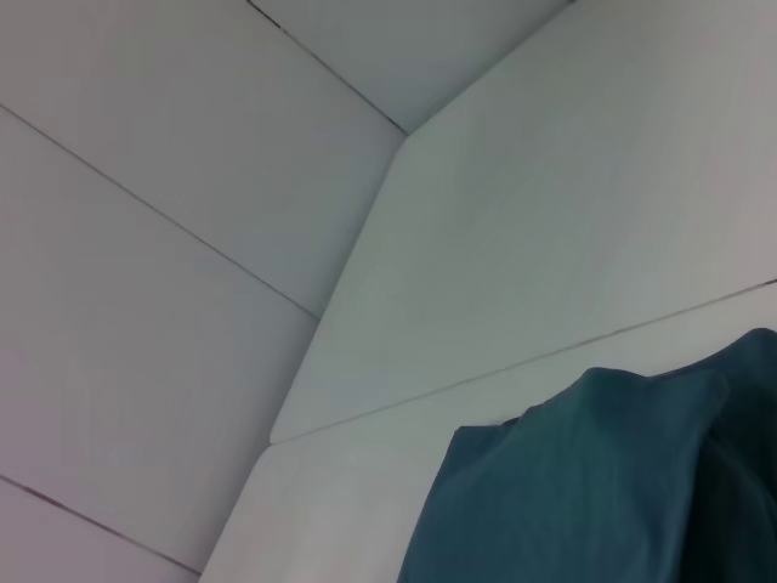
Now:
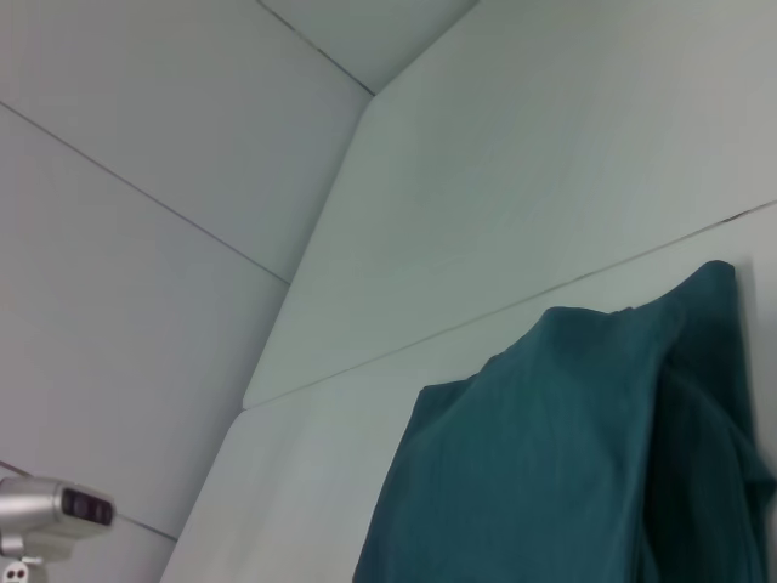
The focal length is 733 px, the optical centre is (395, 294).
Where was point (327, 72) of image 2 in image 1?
[362, 111]
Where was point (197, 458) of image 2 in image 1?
[222, 491]
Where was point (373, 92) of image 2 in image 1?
[407, 132]
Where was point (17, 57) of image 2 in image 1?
[65, 92]
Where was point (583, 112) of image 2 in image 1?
[622, 164]
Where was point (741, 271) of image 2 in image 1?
out of view
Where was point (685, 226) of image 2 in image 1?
[728, 287]
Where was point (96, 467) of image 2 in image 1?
[124, 496]
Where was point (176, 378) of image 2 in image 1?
[205, 409]
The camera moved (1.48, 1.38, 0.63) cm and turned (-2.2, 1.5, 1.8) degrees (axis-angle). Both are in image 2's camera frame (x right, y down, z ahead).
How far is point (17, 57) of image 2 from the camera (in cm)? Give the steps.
Same point in image 1: (65, 92)
Lens distortion: small
Corrected for the turn = (65, 92) rotated by (2.2, -1.5, -1.8) degrees = (31, 70)
Shift in x = 31 - 17 = 14 px
Pixels from centre = 31 - 395 = -364 px
Depth = (focal length * move right - pixels from centre * move ahead) / shift = (733 * 1.48 - (-364) * 0.63) / 14 = (1084.84 - (-229.32)) / 14 = 1314.16 / 14 = 93.9 cm
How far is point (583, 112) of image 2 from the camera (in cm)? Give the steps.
Same point in image 1: (622, 164)
Lens distortion: small
Corrected for the turn = (622, 164) rotated by (2.2, -1.5, -1.8) degrees = (598, 129)
Shift in y = 129 - 112 = 17 px
Pixels from centre = 129 - 294 = -165 px
Depth = (focal length * move down - pixels from centre * move ahead) / shift = (733 * 1.38 - (-165) * 0.63) / 17 = (1011.54 - (-103.95)) / 17 = 1115.49 / 17 = 65.6 cm
